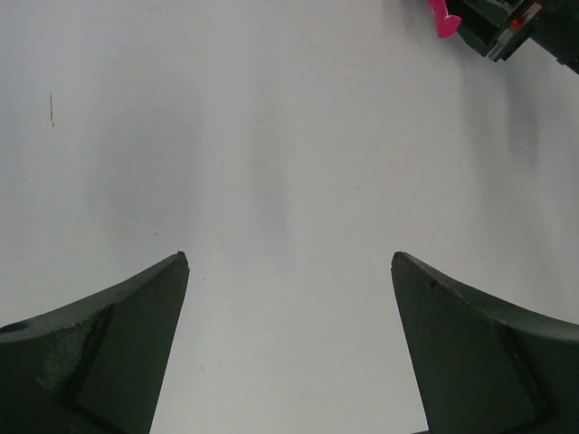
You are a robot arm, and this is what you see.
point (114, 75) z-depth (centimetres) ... 28.2
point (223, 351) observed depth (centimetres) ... 31.2
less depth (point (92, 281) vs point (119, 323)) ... point (119, 323)
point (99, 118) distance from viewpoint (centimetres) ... 28.0
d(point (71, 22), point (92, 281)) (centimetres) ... 20.5
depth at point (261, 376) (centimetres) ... 32.2
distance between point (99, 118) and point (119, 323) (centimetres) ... 24.3
